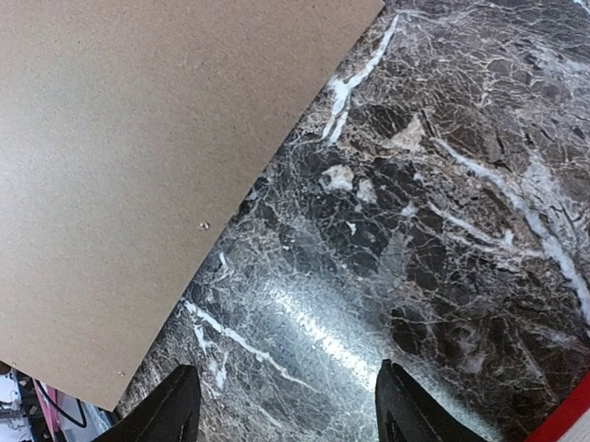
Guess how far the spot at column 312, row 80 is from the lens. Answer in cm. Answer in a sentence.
The spot at column 312, row 80 sits 13.9 cm from the camera.
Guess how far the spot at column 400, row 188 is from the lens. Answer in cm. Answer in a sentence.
The spot at column 400, row 188 sits 11.8 cm from the camera.
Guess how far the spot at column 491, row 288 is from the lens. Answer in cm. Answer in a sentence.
The spot at column 491, row 288 sits 9.3 cm from the camera.
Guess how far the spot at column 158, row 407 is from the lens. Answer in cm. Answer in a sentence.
The spot at column 158, row 407 sits 6.5 cm from the camera.
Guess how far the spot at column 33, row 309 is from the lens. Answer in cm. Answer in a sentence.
The spot at column 33, row 309 sits 16.2 cm from the camera.
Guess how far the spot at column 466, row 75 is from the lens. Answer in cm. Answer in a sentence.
The spot at column 466, row 75 sits 10.1 cm from the camera.
